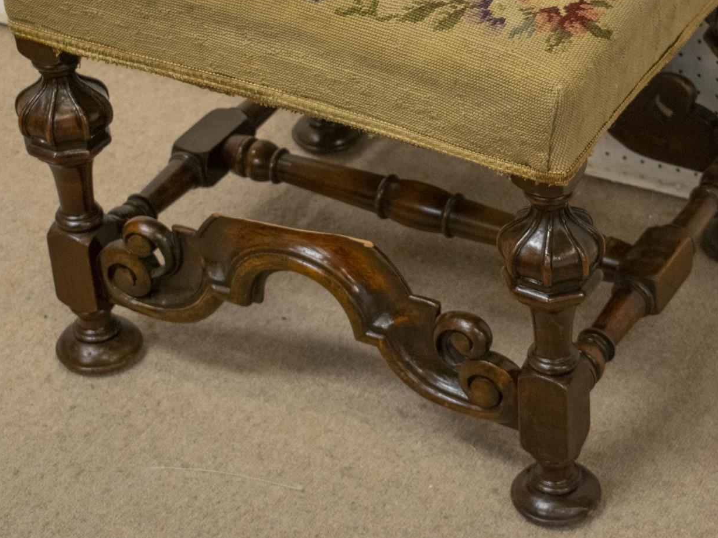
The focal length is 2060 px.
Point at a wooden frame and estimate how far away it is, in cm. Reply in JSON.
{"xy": [375, 284], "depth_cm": 174.4}
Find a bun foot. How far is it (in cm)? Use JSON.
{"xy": [555, 496], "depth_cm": 174.0}
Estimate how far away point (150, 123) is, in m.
2.308
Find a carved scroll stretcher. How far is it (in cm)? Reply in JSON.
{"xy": [339, 270], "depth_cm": 174.6}
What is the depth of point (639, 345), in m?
1.937
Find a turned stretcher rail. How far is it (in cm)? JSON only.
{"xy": [320, 177], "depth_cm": 199.3}
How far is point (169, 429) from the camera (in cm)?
184.9
